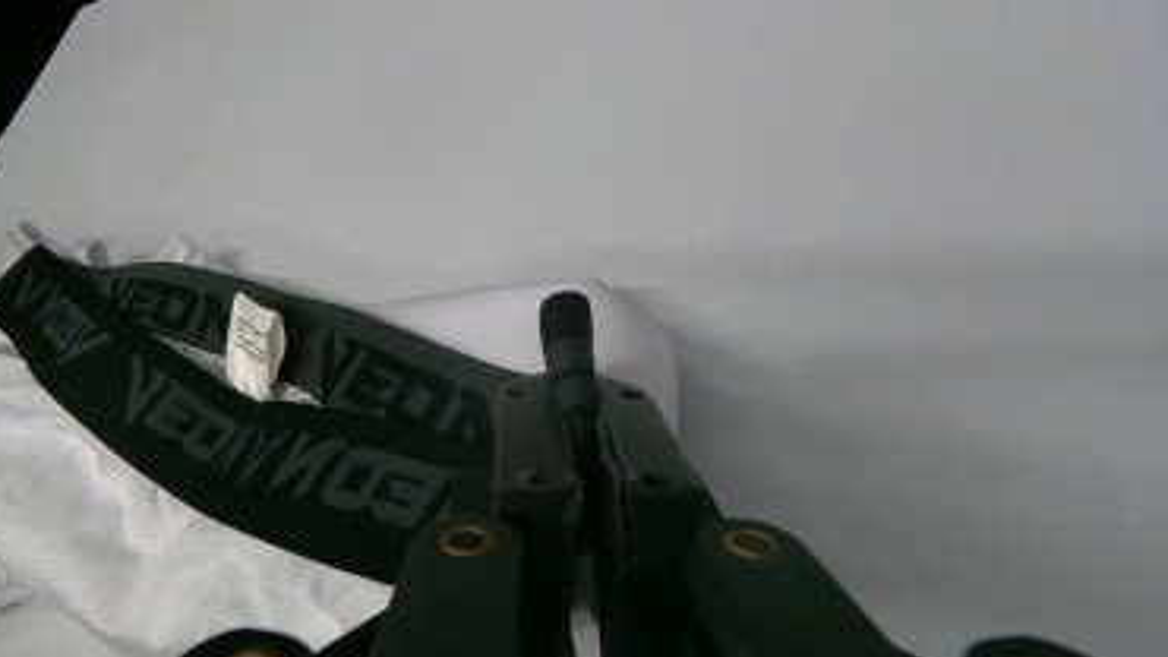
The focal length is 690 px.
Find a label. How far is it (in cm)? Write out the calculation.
Pixel: (250, 342)
Edge pixels: (246, 394), (262, 307)
Apparent size = √((262 − 246)² + (394 − 307)²) = 88 px
Real size ≈ 2.6 cm
Distance from the camera = focal length × real size / apparent size = 690 × 2.6 / 88 = 20.4 cm
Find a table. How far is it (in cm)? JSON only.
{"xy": [774, 191], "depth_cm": 15.8}
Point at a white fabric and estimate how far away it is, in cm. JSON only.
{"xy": [36, 488], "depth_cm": 21.8}
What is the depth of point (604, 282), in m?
0.17
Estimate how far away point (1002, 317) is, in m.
0.12
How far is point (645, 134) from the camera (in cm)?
18.7
